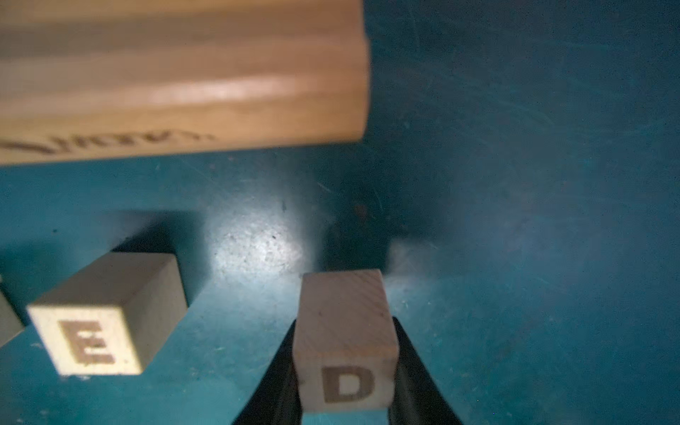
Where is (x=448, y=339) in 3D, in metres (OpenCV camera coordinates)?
(0.057, 0.064, 0.122)

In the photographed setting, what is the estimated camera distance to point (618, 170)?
96mm

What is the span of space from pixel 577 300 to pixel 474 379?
6.4 centimetres

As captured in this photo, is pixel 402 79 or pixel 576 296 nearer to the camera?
pixel 402 79

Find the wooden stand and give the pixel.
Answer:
(184, 73)

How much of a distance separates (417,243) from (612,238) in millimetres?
86

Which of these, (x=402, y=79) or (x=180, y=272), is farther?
(x=180, y=272)

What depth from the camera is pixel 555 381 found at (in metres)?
0.13

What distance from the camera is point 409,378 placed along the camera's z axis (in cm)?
6.7

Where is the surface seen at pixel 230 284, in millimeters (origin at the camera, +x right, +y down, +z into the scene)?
(-50, 34, 111)

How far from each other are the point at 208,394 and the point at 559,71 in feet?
0.71

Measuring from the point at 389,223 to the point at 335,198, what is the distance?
2.5 cm

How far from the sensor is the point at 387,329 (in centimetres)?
7.7

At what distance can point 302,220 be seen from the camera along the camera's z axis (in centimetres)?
10.2

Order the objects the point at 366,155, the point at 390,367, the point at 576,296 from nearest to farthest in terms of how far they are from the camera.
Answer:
the point at 390,367, the point at 366,155, the point at 576,296

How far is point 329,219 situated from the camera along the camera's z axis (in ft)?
0.33

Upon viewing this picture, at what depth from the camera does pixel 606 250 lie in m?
0.11

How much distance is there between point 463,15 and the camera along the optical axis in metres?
0.08
